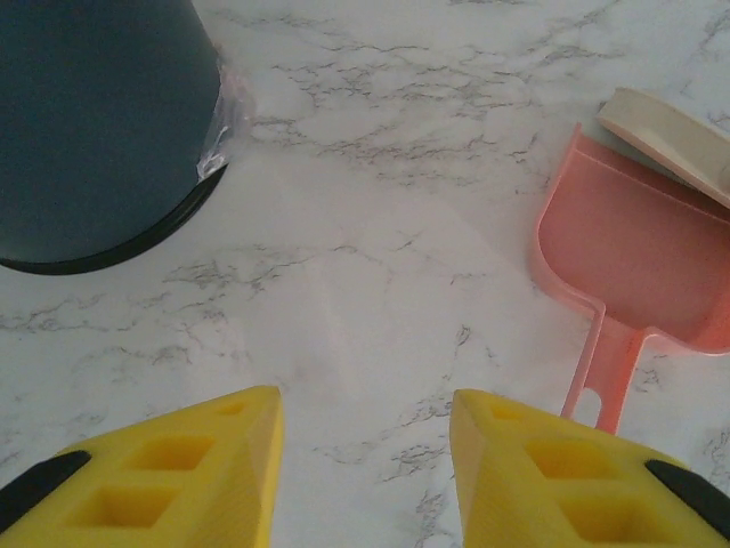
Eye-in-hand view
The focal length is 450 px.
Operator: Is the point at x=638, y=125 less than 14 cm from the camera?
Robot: no
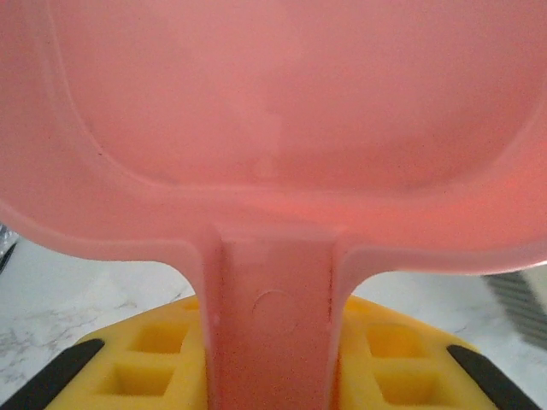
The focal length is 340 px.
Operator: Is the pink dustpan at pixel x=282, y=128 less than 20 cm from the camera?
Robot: yes
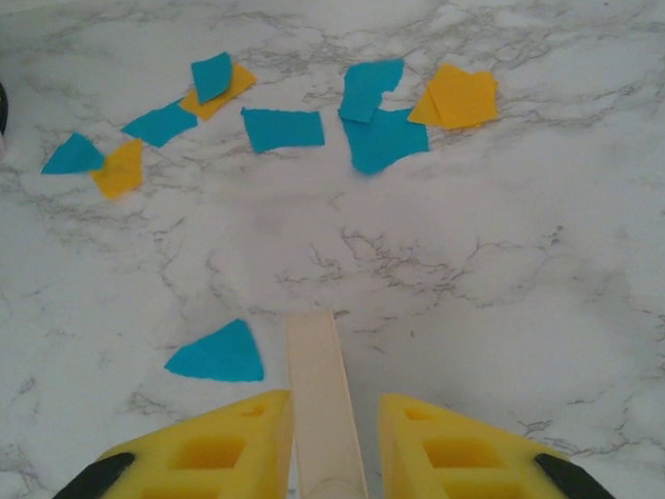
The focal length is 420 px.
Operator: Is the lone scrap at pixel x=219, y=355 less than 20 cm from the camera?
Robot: no
